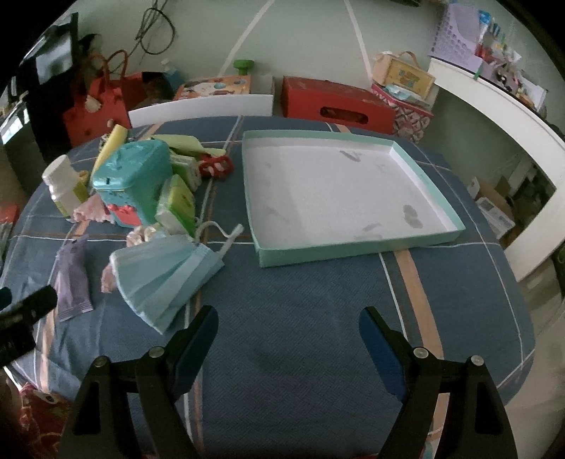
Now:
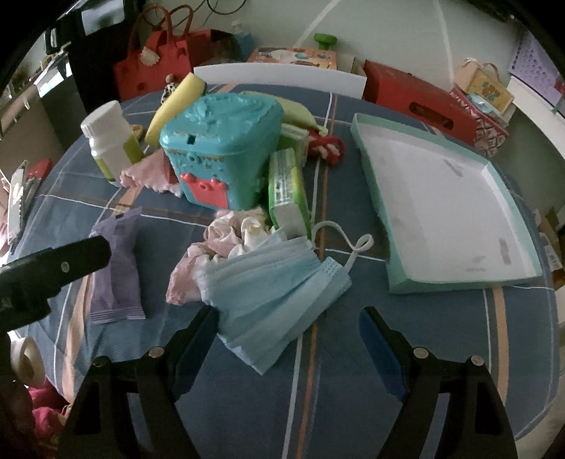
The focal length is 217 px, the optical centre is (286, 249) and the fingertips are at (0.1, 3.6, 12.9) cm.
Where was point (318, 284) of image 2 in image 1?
[192, 264]
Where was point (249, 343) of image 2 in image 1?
[148, 309]
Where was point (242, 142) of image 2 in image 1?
[134, 177]
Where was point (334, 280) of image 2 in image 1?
[205, 260]
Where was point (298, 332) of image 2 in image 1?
[183, 300]
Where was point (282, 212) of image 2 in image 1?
[164, 218]
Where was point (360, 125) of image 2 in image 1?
[247, 141]
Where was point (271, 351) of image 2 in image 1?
[164, 315]
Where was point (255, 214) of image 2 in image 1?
[157, 225]
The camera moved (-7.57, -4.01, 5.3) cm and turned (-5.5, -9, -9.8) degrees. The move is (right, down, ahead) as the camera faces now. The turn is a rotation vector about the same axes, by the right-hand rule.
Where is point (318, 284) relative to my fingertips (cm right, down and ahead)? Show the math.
Same point in image 1: (192, 264)
Lens distortion: too large to triangulate
Depth by eye ~ 13.3 cm
Right of the camera = (x - centre x) * depth / focal length = (318 - 286) * 13.3 / 217 = 2.0 cm
Down from the camera = (y - centre y) * depth / focal length = (284 - 249) * 13.3 / 217 = 2.1 cm
From the fingertips = (right, down, depth) - fingertips = (2.0, 2.1, 13.3) - (0.1, 3.6, 12.9) = (1.9, -1.5, 0.4) cm
Would the fingertips close on that exact spot? maybe
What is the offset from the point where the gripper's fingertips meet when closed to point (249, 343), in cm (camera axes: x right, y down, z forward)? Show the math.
Same point in image 1: (148, 309)
Lens distortion: significant, but it mostly cancels in the depth
Without the rotation = (148, 309) rotated by (5.5, 9, 9.8) degrees = (188, 264)
Shift in y = 264 - 343 = -79 px
Pixels from centre = 264 - 249 = 15 px
Depth = (focal length * move down - pixels from centre * move ahead) / shift = (217 * (-4.01) - 15 * 5.3) / (-79) = (-870.17 - 79.5) / (-79) = -949.67 / (-79) = 12.0 cm
Right of the camera ~ -2.2 cm
Down from the camera ~ 5.7 cm
From the fingertips = (right, down, depth) - fingertips = (-2.2, 5.7, 12.0) - (0.1, 3.6, 12.9) = (-2.3, 2.1, -0.9) cm
Would the fingertips close on that exact spot? maybe
